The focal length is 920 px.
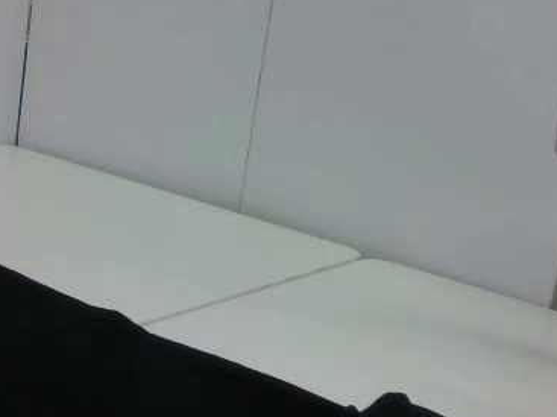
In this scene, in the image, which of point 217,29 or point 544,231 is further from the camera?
point 217,29

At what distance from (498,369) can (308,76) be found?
1.445 ft

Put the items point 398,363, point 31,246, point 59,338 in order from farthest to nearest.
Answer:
point 31,246 > point 398,363 > point 59,338

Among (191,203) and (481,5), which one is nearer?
(481,5)

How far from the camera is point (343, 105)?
1.05m

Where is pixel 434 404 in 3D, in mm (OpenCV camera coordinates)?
(107, 135, 656)

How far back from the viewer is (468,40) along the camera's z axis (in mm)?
975

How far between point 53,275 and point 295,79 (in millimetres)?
418

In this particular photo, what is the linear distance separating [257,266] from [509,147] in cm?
28.6

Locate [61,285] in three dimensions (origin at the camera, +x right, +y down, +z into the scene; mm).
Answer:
(-179, 64, 755)

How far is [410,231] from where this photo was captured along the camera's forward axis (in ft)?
3.37

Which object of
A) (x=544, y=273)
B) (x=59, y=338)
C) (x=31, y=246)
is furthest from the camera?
(x=544, y=273)

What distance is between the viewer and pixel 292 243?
3.354ft

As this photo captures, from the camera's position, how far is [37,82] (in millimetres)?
1253

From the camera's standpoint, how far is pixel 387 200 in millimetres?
1036

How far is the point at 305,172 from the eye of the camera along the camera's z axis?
1080 millimetres

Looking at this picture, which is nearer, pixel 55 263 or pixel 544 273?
pixel 55 263

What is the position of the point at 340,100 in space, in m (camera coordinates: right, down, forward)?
(0.070, -0.122, 1.049)

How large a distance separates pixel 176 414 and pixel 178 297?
0.766 ft

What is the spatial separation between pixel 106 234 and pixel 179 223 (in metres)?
0.11

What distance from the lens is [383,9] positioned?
101.4 cm

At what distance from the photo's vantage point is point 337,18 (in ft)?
3.41

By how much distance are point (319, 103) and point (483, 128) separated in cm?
18.8
